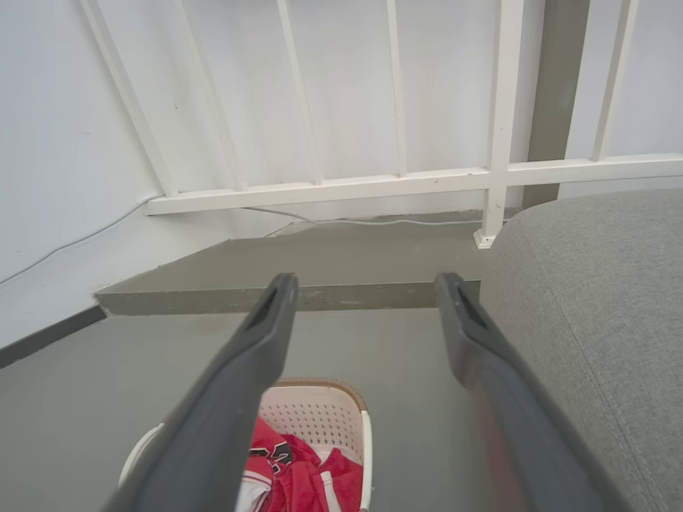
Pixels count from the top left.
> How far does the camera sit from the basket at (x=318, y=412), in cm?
51.7
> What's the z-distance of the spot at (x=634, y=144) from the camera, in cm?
79.4
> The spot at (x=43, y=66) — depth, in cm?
69.4
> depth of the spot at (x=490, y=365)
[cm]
7.5
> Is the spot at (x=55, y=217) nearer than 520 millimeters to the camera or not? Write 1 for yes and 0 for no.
0
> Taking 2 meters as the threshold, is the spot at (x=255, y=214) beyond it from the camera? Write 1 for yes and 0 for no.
0
